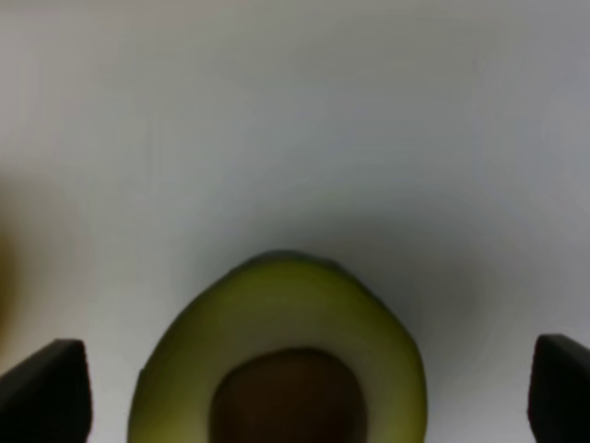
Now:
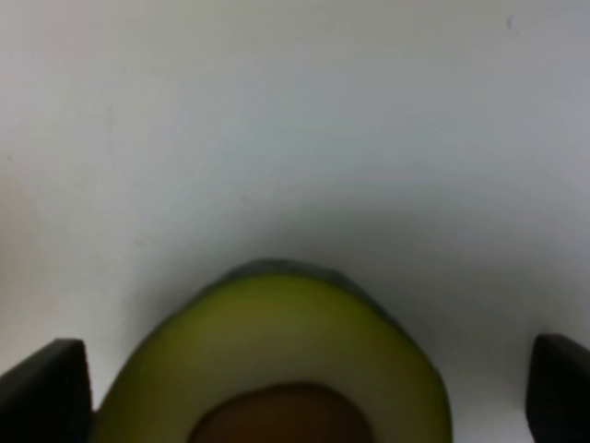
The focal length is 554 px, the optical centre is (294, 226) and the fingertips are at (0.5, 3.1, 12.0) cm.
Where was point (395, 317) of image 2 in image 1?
[379, 296]
